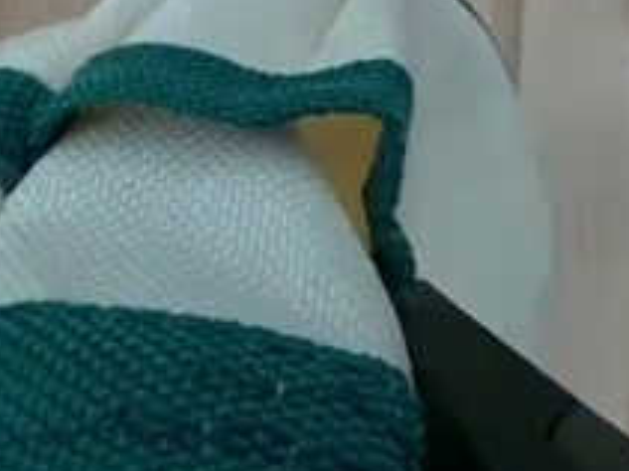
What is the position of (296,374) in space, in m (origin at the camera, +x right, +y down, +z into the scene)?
(-0.001, 0.010, 0.074)

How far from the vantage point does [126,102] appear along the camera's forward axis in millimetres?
89

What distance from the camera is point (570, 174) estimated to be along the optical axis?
1.014ft

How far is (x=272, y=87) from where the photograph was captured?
0.300ft

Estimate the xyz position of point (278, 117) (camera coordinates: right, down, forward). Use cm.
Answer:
(-0.3, -1.1, 8.9)

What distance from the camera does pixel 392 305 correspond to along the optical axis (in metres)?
0.097

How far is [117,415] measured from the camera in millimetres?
67

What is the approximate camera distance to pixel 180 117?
8.9 cm

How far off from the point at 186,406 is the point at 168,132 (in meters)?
0.029

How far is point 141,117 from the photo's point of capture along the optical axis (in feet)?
0.291

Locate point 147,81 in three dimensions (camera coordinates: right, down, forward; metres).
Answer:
(-0.016, -0.015, 0.090)

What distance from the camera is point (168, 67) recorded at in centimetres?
9.1

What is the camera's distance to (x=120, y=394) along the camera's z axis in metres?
0.068
